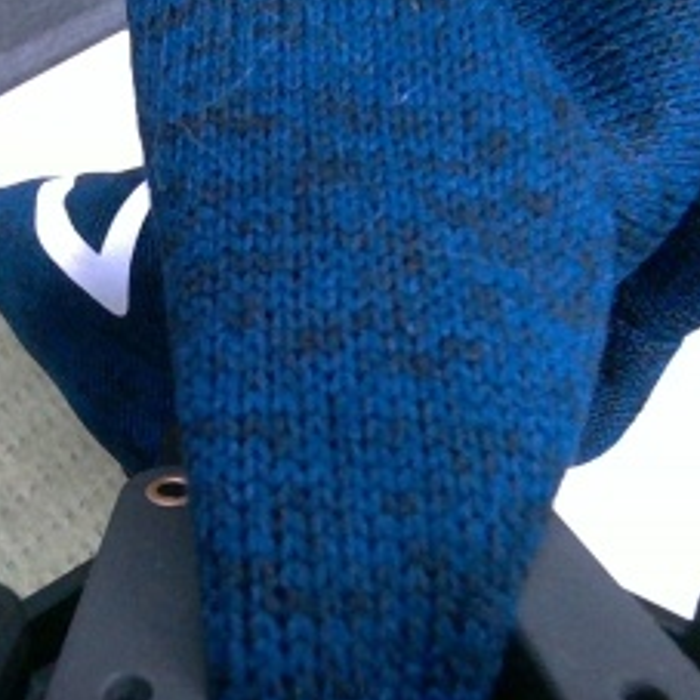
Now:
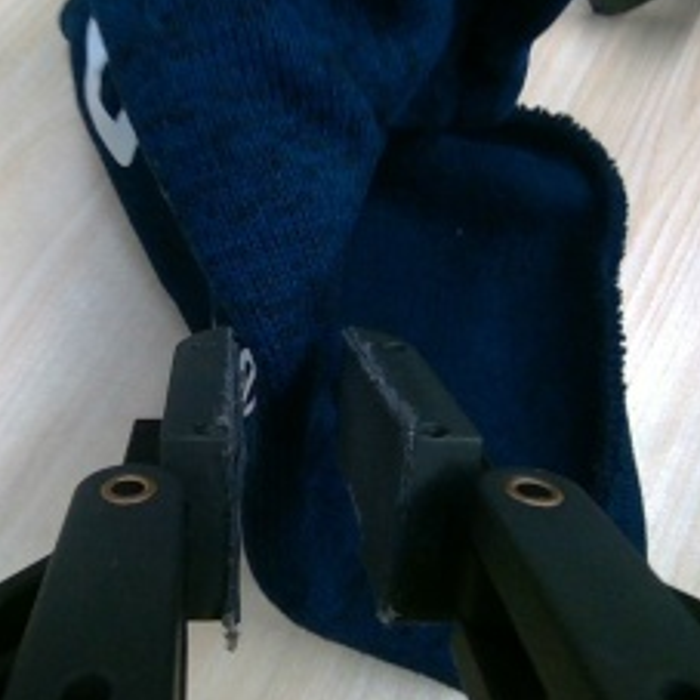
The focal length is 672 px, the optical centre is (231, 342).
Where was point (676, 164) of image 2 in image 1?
out of view
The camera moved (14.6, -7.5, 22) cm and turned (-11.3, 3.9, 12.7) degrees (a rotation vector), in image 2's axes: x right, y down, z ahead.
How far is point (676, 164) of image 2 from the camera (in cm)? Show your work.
Same point in image 1: out of view, so can't triangulate
Depth by eye ~ 23.8 cm
